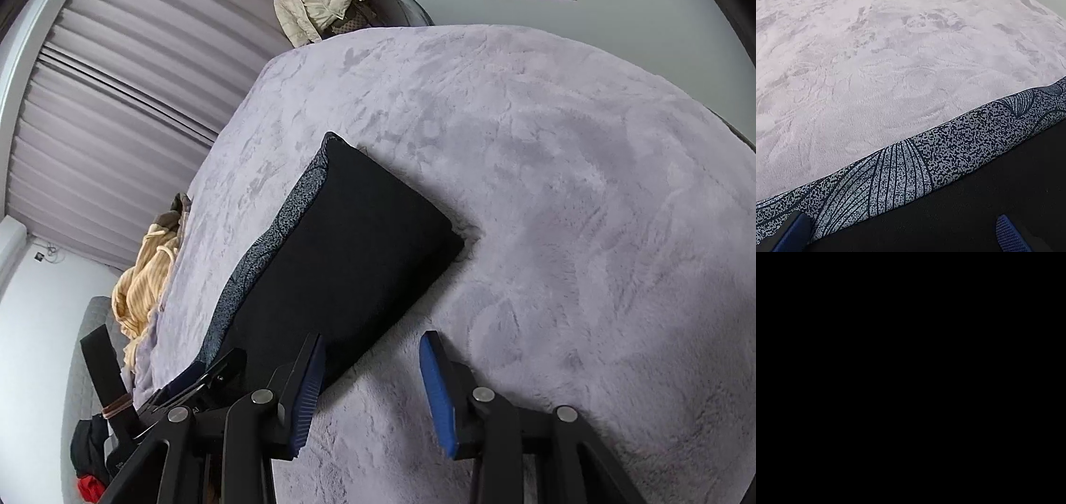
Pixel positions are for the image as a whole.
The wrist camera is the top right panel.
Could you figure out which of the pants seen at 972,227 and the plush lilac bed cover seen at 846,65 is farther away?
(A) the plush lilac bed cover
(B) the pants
(A)
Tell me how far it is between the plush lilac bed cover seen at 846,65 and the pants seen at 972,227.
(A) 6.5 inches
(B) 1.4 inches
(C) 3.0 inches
(A)
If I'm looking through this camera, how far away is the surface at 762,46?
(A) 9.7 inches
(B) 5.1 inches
(A)
